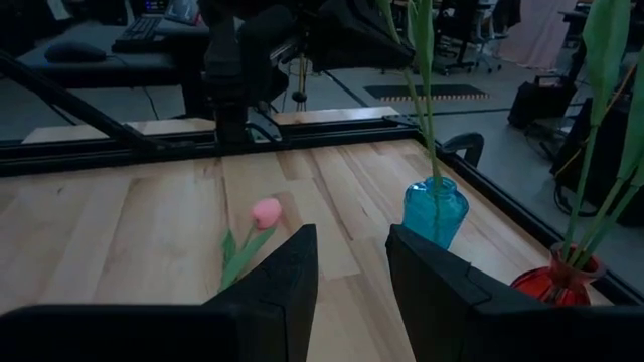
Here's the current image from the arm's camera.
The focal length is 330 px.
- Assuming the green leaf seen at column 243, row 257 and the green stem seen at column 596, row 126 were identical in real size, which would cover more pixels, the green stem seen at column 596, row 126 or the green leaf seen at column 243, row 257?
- the green stem
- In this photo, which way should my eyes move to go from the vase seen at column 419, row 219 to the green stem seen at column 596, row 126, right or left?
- right
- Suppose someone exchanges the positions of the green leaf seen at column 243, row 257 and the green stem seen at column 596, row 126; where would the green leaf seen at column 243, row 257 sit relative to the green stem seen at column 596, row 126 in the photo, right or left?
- right
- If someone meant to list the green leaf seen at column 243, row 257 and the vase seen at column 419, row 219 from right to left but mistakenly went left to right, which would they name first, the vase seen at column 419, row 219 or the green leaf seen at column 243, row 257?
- the green leaf
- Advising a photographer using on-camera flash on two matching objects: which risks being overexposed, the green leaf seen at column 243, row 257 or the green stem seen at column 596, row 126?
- the green stem
